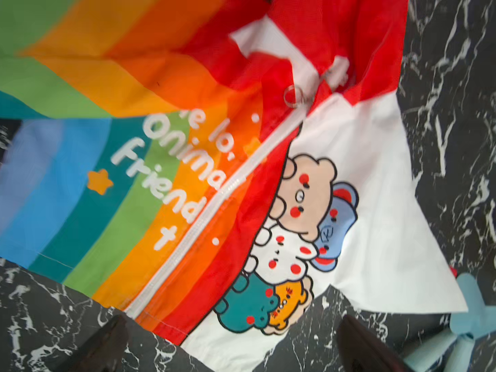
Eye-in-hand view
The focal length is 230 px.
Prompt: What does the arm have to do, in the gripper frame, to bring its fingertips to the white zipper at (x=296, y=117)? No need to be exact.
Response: The gripper should go 7 cm to the right, 5 cm up and 19 cm forward.

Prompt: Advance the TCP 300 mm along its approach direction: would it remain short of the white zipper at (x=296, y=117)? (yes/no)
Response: no

